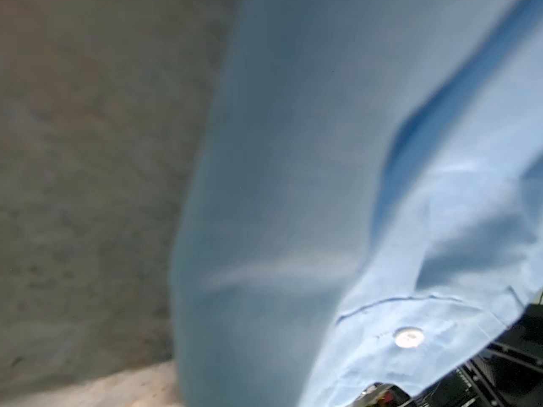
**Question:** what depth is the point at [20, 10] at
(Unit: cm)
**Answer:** 2.7 centimetres or so.

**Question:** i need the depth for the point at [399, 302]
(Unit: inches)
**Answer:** Estimated at 3.6 inches.

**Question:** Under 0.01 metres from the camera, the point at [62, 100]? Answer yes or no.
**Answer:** no

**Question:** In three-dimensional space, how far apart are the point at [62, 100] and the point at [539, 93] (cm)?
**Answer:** About 7.3 centimetres.

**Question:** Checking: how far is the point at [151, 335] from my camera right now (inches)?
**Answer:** That's 2.8 inches.

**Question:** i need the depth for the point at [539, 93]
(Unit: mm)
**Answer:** The depth is 53 millimetres.

